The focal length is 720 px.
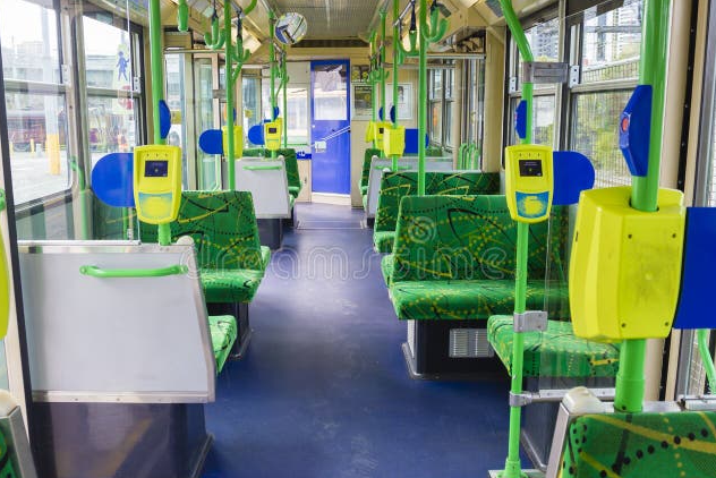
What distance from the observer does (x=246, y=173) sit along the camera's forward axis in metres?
7.40

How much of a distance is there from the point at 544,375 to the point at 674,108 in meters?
1.18

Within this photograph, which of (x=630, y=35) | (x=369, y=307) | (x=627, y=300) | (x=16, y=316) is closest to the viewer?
(x=627, y=300)

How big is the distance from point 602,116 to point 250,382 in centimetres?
248

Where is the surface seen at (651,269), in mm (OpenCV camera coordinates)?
(481, 49, 1180)

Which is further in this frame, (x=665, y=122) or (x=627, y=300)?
(x=665, y=122)

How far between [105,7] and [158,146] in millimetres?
2100

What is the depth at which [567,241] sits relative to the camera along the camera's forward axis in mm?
3214

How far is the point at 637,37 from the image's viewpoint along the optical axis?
3.56 metres

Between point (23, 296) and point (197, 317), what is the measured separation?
68 cm

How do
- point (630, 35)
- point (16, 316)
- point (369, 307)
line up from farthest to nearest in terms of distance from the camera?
point (369, 307) > point (630, 35) > point (16, 316)

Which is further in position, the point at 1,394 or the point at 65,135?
the point at 65,135

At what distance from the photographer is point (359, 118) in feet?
39.9

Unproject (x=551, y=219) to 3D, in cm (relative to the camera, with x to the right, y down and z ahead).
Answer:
(88, -9, 329)

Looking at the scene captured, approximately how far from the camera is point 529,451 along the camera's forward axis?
3.23 meters

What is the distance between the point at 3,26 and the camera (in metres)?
3.20

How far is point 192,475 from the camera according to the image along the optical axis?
2987 mm

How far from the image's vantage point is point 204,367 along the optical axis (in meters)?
2.79

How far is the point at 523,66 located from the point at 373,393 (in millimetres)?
2095

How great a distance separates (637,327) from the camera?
121 cm

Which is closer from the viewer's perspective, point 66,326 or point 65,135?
point 66,326

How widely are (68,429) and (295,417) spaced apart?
114cm

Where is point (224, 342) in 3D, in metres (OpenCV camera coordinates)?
(-0.59, 0.46, 3.19)
